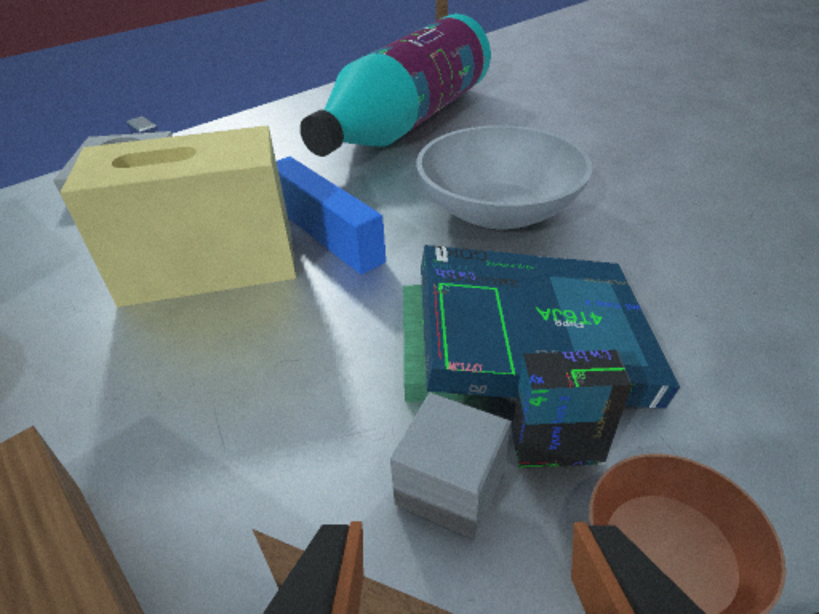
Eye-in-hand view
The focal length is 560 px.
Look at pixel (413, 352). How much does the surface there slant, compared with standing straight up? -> approximately 90°
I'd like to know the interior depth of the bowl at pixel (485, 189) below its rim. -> approximately 1.2 in
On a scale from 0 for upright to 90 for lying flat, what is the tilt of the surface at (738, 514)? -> approximately 25°
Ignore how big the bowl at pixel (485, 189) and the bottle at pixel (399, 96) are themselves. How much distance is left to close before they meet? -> approximately 2.0 in
